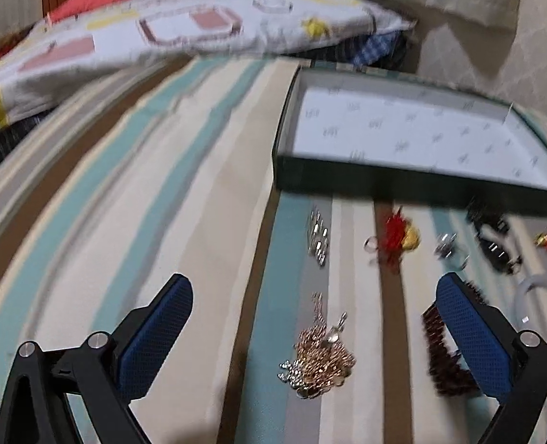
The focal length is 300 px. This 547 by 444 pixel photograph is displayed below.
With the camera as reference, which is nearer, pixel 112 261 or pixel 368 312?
pixel 368 312

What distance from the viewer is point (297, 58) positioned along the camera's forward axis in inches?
28.49

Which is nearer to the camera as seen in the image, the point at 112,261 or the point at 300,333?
the point at 300,333

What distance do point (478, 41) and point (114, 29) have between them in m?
1.104

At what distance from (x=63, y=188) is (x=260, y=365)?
0.816 ft

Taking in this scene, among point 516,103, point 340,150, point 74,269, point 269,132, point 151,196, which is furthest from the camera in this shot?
point 516,103

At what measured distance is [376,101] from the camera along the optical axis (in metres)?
0.350

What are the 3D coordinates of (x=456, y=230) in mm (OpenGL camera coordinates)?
(145, -10, -206)

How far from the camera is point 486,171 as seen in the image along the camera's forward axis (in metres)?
0.257

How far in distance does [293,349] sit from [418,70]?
45.57 inches

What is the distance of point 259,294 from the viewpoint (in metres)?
0.178

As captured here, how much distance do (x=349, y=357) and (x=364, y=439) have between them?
4.9 cm

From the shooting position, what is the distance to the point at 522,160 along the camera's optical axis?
0.274m

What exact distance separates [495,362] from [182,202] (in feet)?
0.729

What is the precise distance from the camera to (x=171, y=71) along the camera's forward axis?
17.24 inches

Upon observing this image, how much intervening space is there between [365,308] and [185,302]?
10.9 cm

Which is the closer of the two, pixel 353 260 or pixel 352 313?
pixel 352 313

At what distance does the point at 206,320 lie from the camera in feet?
0.543

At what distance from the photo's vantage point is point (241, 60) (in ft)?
1.507

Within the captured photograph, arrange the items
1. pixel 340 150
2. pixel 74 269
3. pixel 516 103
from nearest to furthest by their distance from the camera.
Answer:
1. pixel 74 269
2. pixel 340 150
3. pixel 516 103

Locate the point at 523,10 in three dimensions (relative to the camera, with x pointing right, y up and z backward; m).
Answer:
(0.740, 0.636, -0.478)

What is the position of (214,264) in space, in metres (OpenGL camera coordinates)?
(-0.039, -0.028, -0.192)

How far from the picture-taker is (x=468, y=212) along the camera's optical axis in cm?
21.2
